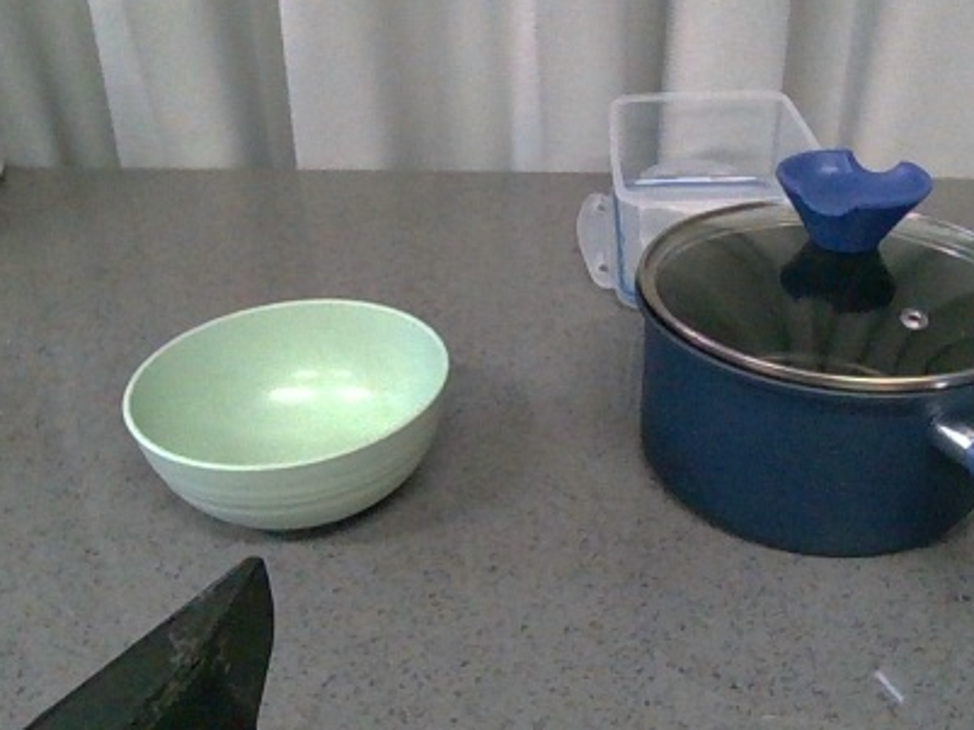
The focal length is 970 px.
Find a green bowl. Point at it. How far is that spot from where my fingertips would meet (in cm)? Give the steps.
Where the fingertips would meet: at (646, 585), depth ≈ 10.0 cm
Green bowl: at (287, 413), depth ≈ 46.3 cm
Forward = object depth − fingertip depth = 46.3 − 10.0 = 36.3 cm
Right of the fingertips ≈ -14.4 cm
Down from the fingertips ≈ -0.1 cm
Total distance = √(forward² + right² + down²) = √(36.3² + (-14.4)² + (-0.1)²) = 39.1 cm
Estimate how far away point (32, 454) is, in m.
0.456
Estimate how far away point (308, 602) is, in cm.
37.3
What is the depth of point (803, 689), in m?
0.335
